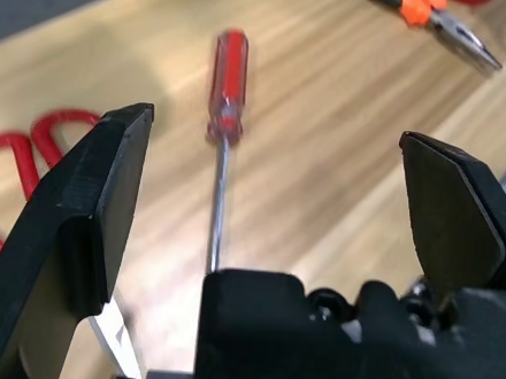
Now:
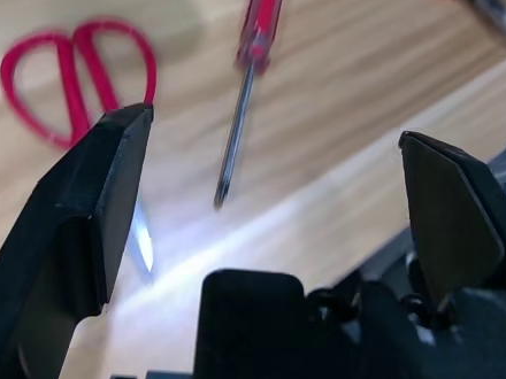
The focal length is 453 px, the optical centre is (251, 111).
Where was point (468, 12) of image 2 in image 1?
[437, 43]
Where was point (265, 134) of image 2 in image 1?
[248, 210]
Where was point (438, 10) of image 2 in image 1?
[407, 45]
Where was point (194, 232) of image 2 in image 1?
[187, 337]
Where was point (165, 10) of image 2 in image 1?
[125, 89]
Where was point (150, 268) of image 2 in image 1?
out of view
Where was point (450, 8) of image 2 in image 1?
[418, 41]
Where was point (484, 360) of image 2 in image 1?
on the gripper
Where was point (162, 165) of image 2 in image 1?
[143, 265]
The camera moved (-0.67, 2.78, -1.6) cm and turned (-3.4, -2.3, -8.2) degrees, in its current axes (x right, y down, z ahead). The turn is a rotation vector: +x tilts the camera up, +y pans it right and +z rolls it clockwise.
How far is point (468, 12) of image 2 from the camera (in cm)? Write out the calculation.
Match in image 1: (437, 43)
Lens distortion: small
Corrected for the turn = (437, 43) rotated by (3.4, 2.3, 8.2) degrees = (470, 43)
Disparity in y = 43 - 12 = 31 px
Pixels from centre = 43 - 111 = -68 px
Depth = (focal length * move down - pixels from centre * move ahead) / disparity = (453 * 2.78 - (-68) * (-1.6)) / 31 = (1259.34 - 108.8) / 31 = 1150.54 / 31 = 37.1 cm
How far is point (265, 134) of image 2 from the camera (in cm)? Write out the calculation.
Match in image 1: (248, 210)
Lens distortion: small
Corrected for the turn = (248, 210) rotated by (3.4, 2.3, 8.2) degrees = (254, 182)
Disparity in y = 182 - 134 = 48 px
Pixels from centre = 182 - 111 = 71 px
Depth = (focal length * move down - pixels from centre * move ahead) / disparity = (453 * 2.78 - 71 * (-1.6)) / 48 = (1259.34 - (-113.6)) / 48 = 1372.94 / 48 = 28.6 cm
